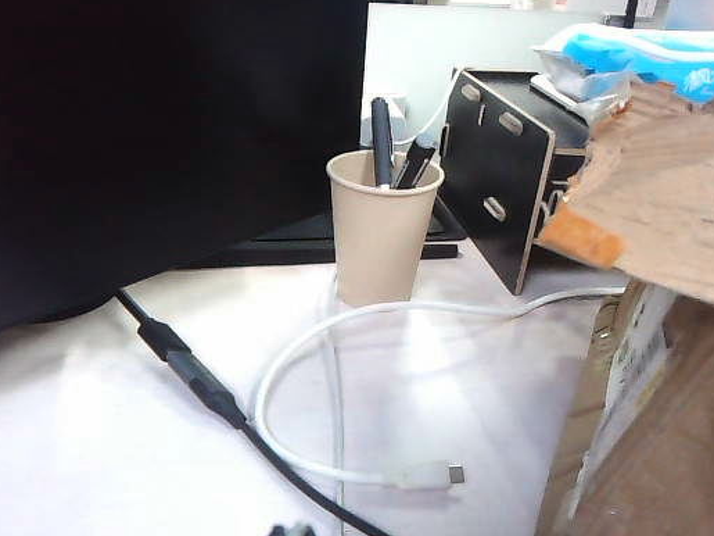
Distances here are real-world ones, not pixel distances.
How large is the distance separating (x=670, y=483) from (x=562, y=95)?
0.37 m

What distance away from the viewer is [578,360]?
1.312 feet

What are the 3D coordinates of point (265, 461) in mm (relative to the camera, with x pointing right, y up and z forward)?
(-45, -96, 307)

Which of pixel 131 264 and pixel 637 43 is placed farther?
pixel 637 43

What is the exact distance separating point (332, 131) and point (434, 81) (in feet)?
0.78

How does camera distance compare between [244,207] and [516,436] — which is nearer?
[516,436]

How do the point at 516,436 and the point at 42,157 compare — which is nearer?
the point at 42,157

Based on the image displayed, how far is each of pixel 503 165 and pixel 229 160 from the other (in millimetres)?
213

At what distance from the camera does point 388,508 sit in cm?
28.8

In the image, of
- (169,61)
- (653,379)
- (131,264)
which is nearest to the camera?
(653,379)

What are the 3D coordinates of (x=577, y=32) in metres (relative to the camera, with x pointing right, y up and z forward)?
(0.166, 0.177, 0.485)

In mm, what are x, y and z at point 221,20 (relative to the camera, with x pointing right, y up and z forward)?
(-71, 129, 336)

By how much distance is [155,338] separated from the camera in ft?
1.15

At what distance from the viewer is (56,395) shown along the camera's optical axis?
341 millimetres

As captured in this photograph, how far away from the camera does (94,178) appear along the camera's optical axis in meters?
0.32

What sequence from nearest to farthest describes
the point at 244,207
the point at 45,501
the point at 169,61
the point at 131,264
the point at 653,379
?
1. the point at 653,379
2. the point at 45,501
3. the point at 169,61
4. the point at 131,264
5. the point at 244,207

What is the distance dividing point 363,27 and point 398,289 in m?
0.17

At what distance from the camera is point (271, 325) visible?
41.1 centimetres

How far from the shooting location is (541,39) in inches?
24.60

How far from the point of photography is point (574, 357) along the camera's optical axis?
40.3 centimetres

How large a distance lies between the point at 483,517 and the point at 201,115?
253mm

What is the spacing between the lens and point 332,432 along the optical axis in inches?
12.93

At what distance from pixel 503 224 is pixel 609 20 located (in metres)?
0.27
